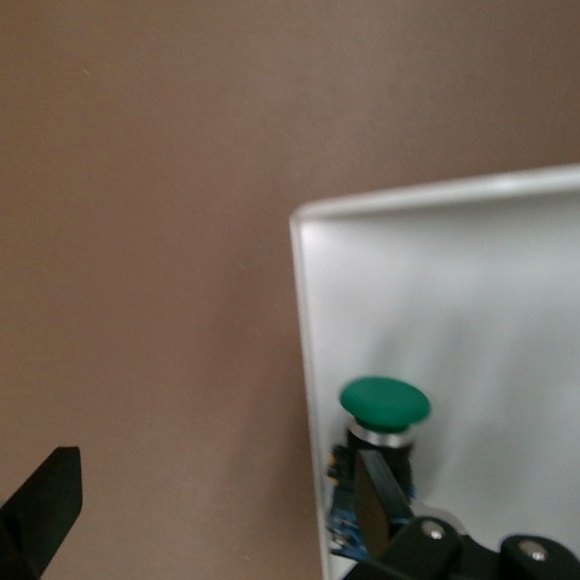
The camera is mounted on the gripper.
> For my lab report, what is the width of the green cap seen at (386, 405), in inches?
1.5 inches wide.
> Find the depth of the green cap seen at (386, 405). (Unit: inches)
I'd estimate 7.9 inches.
